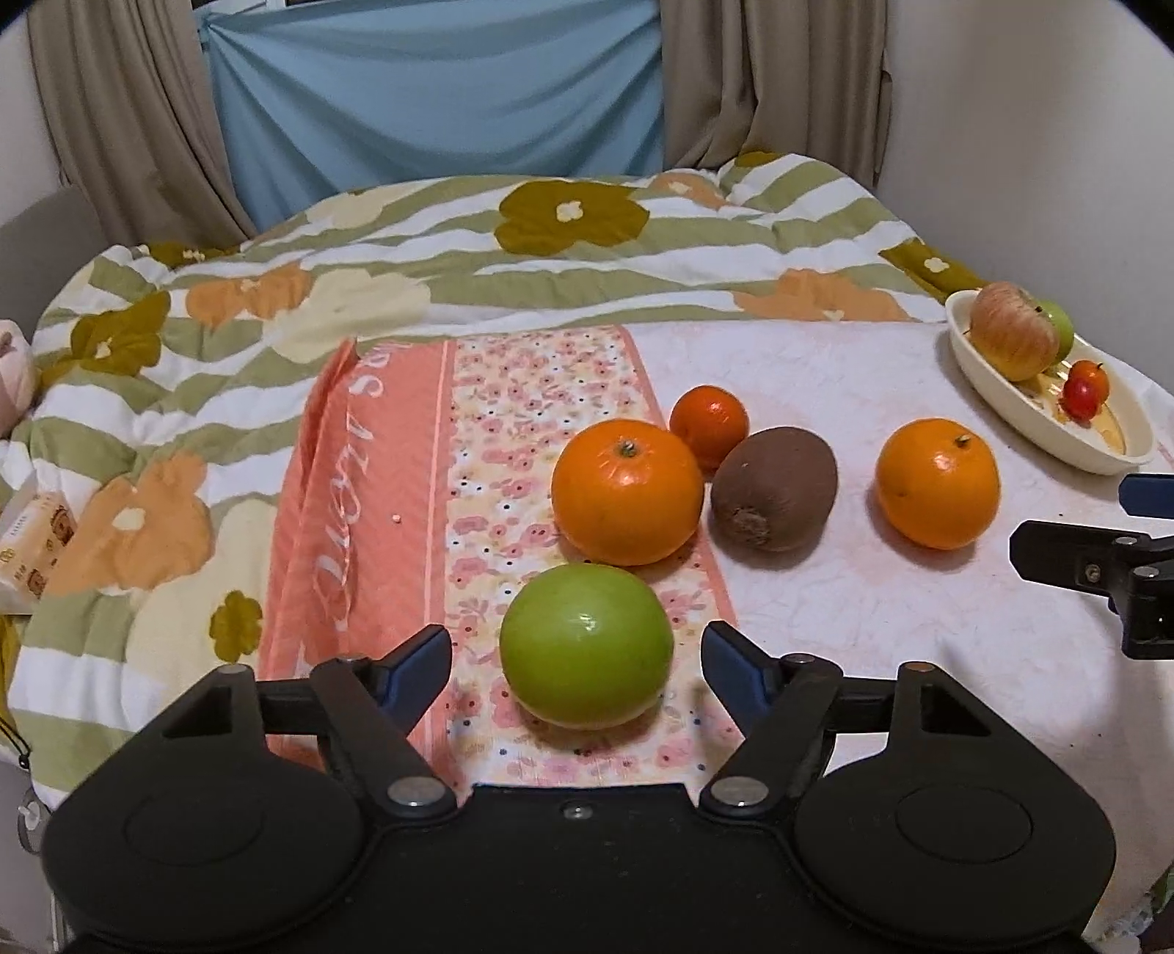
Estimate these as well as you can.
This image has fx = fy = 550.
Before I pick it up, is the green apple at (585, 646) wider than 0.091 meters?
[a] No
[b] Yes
[a]
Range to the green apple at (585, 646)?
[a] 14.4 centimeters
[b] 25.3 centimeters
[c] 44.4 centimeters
[a]
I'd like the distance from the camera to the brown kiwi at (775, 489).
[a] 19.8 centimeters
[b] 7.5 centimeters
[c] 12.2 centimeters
[a]
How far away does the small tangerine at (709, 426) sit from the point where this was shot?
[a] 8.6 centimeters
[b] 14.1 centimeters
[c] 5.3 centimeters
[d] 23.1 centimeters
[d]
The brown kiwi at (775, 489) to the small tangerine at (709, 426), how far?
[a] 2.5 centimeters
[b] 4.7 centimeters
[b]
